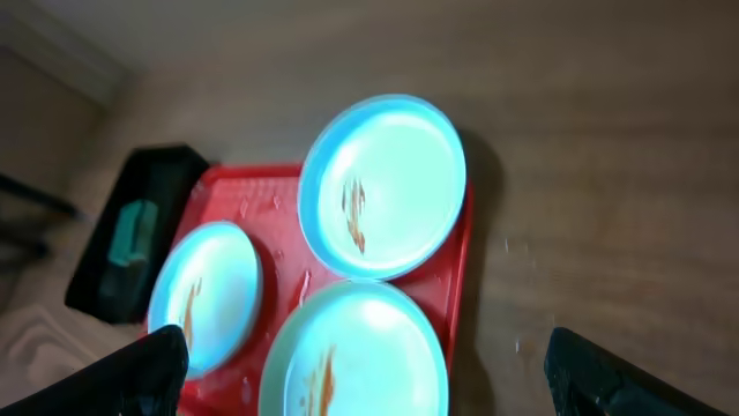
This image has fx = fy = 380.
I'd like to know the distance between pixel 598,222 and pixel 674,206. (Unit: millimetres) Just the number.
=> 50
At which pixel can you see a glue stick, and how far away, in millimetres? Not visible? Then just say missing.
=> missing
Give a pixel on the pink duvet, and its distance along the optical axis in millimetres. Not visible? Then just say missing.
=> missing
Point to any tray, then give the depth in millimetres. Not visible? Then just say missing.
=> 456,272, 316 mm
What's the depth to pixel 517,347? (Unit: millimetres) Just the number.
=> 285
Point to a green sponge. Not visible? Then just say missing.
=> 133,232
